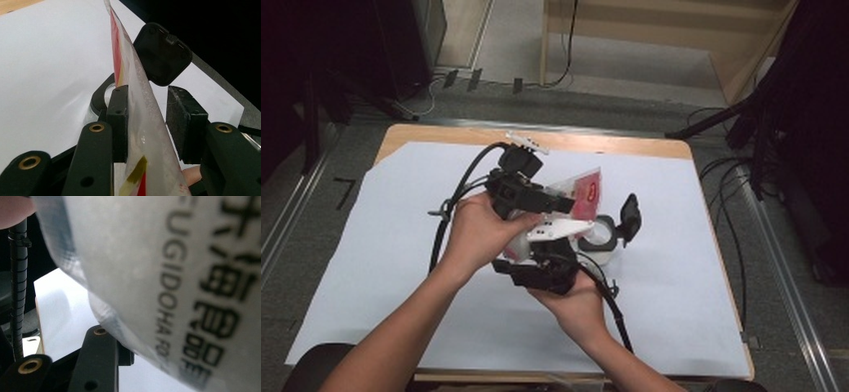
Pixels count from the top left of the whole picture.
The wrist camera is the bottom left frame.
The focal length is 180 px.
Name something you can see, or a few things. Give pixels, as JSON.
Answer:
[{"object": "printed film", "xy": [201, 278]}]

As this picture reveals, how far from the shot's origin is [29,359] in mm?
78

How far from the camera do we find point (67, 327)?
0.290m

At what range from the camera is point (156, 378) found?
7.63 inches

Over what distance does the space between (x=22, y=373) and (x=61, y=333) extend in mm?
225

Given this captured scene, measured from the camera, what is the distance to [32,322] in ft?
3.852

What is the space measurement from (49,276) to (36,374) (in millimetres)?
361

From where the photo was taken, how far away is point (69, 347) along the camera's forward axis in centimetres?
26.3

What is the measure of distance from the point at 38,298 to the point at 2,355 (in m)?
0.113

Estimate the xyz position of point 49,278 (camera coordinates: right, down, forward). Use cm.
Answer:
(-17.2, -3.2, 39.3)

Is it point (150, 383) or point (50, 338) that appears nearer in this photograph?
point (150, 383)

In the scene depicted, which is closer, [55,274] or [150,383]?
[150,383]

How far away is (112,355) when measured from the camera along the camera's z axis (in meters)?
0.079

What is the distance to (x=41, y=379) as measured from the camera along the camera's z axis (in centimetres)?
7.0

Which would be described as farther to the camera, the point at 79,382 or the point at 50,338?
the point at 50,338

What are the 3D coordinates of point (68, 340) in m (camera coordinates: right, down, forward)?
(-0.091, 0.070, 0.271)

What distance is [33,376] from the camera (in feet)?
0.233

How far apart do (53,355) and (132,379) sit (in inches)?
5.15
